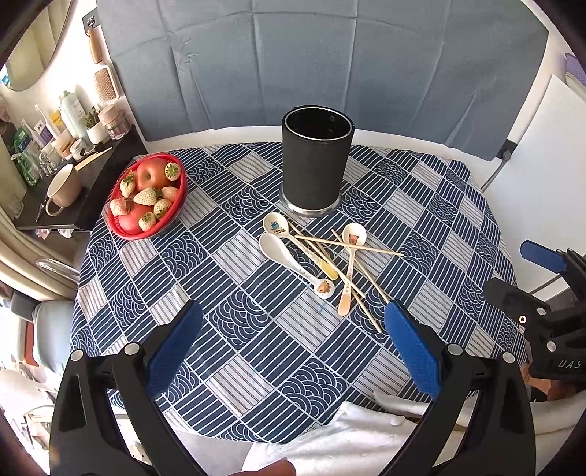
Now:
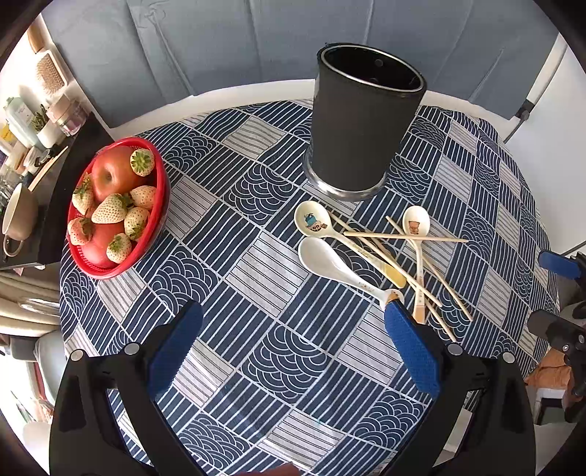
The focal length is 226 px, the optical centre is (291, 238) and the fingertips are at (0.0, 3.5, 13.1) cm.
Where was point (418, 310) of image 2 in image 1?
[344, 297]
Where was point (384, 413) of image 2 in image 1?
[309, 378]
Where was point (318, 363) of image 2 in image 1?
[261, 321]
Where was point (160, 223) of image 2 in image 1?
[177, 212]
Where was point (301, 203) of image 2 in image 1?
[269, 213]
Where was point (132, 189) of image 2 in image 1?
[163, 187]
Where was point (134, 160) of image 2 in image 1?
[168, 169]
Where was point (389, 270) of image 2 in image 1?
[324, 264]
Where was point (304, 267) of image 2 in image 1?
[264, 254]
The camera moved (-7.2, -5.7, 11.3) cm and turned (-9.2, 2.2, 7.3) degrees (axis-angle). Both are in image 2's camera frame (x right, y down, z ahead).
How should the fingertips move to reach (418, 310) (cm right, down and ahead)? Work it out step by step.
In image 1: (344, 297)
Lens distortion: too large to triangulate
Depth by eye ≈ 21.9 cm
Right of the camera ≈ 14.4 cm
Down from the camera ≈ 8.2 cm
From the fingertips = (right, down, depth) − fingertips = (14.4, 8.2, 21.9) − (0.0, 3.5, 13.1) = (14.4, 4.7, 8.8) cm
Between the fingers? no
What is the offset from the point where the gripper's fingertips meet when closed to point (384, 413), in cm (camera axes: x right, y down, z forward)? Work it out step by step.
In image 1: (309, 378)
Lens distortion: too large to triangulate
Depth by eye ≈ 18.4 cm
Right of the camera ≈ 10.6 cm
Down from the camera ≈ 20.1 cm
From the fingertips = (right, down, depth) − fingertips = (10.6, 20.1, 18.4) − (0.0, 3.5, 13.1) = (10.6, 16.6, 5.3) cm
Between the fingers? no
